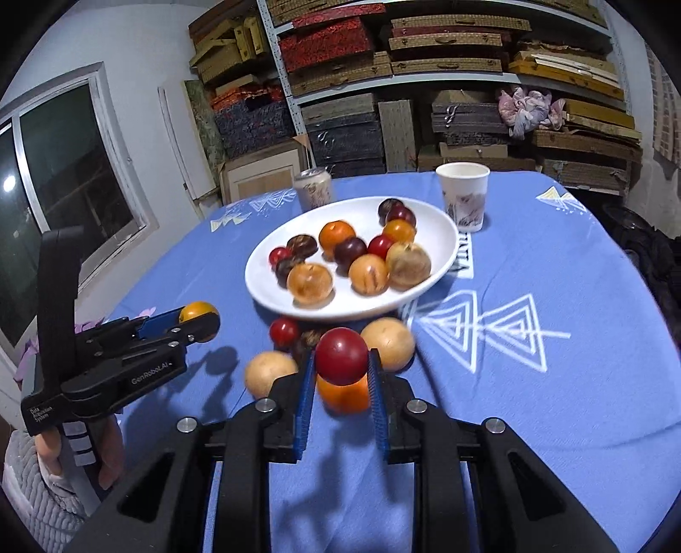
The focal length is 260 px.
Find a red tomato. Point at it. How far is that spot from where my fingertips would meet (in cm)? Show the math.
Where the fingertips would meet: pixel (344, 362), depth ≈ 12.9 cm
Red tomato: pixel (341, 354), depth ≈ 11.7 cm
Forward = object depth - fingertip depth = 11.7 - 12.9 = -1.2 cm
Right of the fingertips ≈ -0.2 cm
Down from the fingertips ≈ -0.8 cm
Total distance = sqrt(forward^2 + right^2 + down^2) = sqrt((-1.2)^2 + (-0.2)^2 + (-0.8)^2) = 1.5 cm
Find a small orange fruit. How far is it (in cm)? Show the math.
Location: (334, 231)
Edge pixels: (322, 249), (347, 223)
Size in pixels = sqrt((347 - 322)^2 + (249 - 223)^2) = 36 px
True size ≈ 4.3 cm
Distance = focal length * true size / size in pixels = 260 * 4.3 / 36 = 31.1 cm
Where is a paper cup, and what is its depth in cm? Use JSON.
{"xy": [462, 181], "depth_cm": 27.2}
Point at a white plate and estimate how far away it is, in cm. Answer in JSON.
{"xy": [436, 231], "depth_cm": 30.4}
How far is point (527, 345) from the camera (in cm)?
17.3
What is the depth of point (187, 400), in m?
0.21
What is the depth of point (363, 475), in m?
0.14
